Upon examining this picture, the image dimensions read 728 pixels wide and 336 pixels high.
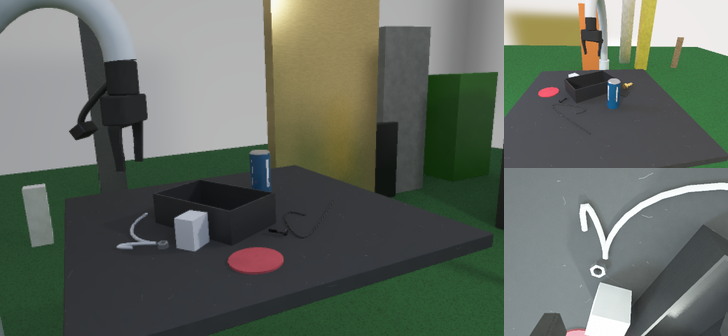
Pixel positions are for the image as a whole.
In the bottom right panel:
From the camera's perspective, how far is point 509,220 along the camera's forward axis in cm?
25.0

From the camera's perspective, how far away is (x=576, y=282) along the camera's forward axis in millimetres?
293

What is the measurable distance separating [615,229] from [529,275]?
0.155 metres

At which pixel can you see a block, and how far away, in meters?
[610,313], 0.245 meters

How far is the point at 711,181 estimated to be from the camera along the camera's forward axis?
0.196 metres

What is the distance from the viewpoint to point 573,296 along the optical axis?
0.310m

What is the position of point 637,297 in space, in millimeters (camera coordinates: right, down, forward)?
(36, 74, 298)

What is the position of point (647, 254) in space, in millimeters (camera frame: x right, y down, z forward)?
(44, 4, 254)

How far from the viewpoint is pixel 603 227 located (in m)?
0.240

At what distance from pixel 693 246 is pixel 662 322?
0.545ft

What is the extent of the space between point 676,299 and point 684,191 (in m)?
0.119

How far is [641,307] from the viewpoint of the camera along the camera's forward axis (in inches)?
10.69

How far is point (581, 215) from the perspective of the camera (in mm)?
228

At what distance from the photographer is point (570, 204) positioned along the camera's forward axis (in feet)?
0.755

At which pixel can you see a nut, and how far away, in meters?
(597, 271), 0.274 meters

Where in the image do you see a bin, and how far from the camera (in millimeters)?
(706, 305), 288 millimeters

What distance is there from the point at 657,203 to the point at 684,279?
93 millimetres
